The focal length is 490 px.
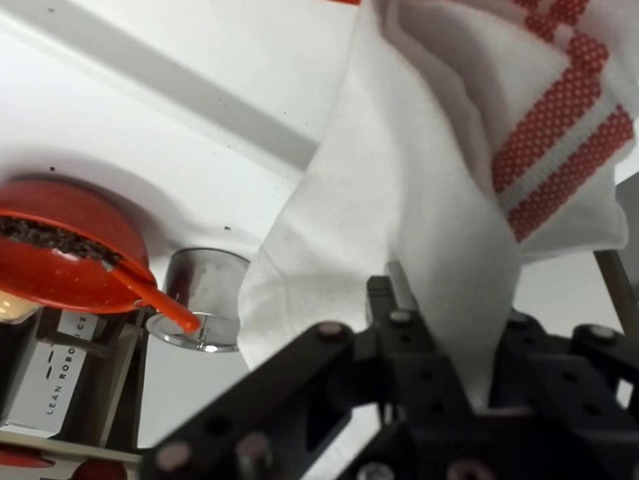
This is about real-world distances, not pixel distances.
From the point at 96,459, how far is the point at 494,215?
211.4 cm

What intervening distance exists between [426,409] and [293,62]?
22.1 centimetres

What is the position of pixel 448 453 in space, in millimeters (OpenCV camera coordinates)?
(20, 33, 74)

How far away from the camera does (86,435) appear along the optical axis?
1.98 m

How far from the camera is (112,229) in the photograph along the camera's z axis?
38.7 cm

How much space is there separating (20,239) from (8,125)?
0.15m

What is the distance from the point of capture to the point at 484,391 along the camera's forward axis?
12.1cm

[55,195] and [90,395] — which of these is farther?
[90,395]

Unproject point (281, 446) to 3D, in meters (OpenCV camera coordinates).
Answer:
(-0.007, 0.038, 0.090)

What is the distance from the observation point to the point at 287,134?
1.010ft

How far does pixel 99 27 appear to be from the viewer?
0.836 ft

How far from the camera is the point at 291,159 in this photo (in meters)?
0.31

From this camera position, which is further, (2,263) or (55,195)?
(2,263)

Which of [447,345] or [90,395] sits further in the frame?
[90,395]

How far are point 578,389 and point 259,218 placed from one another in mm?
329

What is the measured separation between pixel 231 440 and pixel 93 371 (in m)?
2.23

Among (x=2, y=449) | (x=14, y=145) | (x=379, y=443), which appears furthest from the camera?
(x=2, y=449)

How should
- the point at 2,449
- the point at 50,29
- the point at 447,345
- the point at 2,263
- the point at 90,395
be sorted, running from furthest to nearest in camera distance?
the point at 90,395
the point at 2,449
the point at 2,263
the point at 50,29
the point at 447,345

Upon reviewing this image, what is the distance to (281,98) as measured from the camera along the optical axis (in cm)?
28.6

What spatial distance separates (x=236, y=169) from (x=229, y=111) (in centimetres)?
6.5

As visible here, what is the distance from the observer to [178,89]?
27.9 centimetres

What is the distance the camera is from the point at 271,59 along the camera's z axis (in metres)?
0.27

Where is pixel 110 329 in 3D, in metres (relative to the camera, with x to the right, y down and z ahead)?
(-0.871, 0.375, 2.080)
